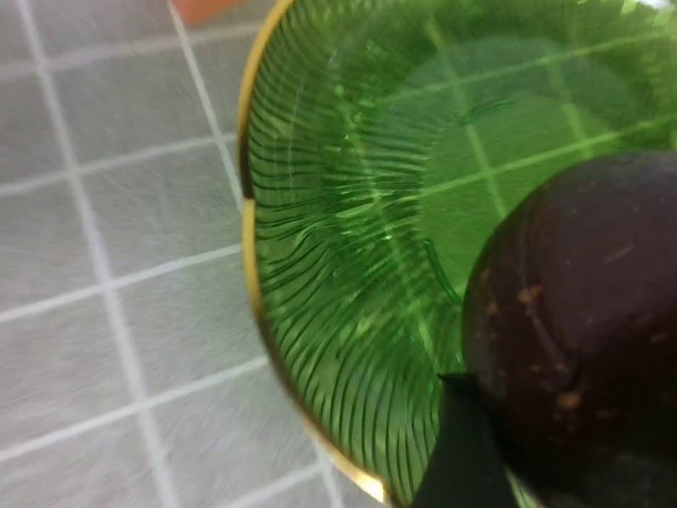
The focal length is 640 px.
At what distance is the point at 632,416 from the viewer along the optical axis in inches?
3.22

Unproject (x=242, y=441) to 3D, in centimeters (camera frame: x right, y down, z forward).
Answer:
(-3.3, 6.5, 22.4)

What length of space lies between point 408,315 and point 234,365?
70 millimetres

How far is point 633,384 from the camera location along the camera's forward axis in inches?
3.24

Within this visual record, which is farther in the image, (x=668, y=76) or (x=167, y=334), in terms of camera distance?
(x=668, y=76)

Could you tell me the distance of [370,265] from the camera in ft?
0.815

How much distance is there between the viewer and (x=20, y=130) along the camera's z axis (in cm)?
23.4

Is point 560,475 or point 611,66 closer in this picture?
point 560,475

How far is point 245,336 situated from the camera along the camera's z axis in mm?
231

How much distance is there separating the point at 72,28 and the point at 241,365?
0.141 m

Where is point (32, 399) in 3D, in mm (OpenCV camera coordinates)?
(-98, 47, 213)

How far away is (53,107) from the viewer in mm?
239

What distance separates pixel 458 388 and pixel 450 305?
0.157m

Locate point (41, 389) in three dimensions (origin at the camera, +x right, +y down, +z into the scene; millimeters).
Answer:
(-95, 44, 214)

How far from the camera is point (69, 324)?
8.63 inches

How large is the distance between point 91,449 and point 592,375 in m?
0.178

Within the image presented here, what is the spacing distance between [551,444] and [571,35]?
0.242 meters

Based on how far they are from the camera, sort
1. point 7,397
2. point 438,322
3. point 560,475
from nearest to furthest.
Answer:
point 560,475
point 7,397
point 438,322

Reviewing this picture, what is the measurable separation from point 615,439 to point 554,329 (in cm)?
1.7

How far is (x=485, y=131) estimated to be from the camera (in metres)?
0.286

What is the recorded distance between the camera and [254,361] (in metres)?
0.230

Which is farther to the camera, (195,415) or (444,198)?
(444,198)

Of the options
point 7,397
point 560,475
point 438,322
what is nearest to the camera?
point 560,475
